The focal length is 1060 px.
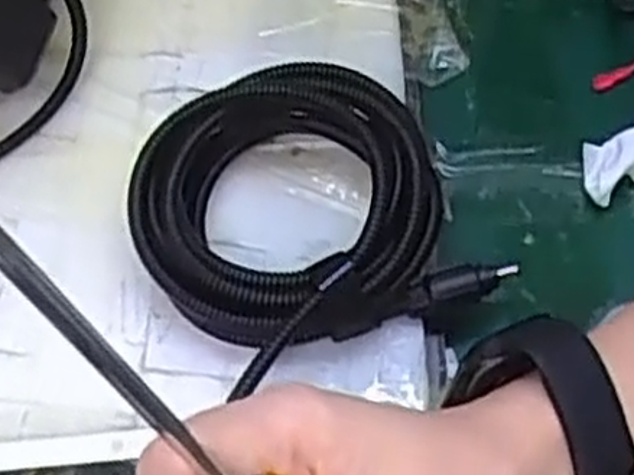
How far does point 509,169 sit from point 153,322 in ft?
0.57

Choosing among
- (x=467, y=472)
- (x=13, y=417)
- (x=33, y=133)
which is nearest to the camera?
(x=467, y=472)

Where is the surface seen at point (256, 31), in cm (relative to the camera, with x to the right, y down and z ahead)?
(-3.0, -10.5, 53.3)

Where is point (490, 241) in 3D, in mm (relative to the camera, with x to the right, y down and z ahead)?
(78, 1, 471)

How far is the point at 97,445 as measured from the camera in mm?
426

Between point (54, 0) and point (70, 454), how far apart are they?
21.3 centimetres

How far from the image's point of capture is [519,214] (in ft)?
1.56

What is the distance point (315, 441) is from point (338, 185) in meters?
0.22

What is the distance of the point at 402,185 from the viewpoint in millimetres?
435

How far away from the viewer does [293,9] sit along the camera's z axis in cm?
54.0

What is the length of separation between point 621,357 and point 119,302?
0.695 feet

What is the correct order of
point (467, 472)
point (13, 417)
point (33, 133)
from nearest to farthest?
point (467, 472), point (13, 417), point (33, 133)

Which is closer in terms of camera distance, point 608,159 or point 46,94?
point 608,159

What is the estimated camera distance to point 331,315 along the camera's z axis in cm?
42.2

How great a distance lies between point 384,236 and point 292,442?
17.4cm

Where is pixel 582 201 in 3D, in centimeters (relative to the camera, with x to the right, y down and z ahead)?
(12.1, -1.7, 47.5)

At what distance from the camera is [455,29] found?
538 mm

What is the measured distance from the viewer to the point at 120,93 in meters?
0.52

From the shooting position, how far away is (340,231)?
0.47 metres

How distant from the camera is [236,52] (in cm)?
52.4

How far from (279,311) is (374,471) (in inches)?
6.02

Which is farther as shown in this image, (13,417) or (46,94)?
(46,94)
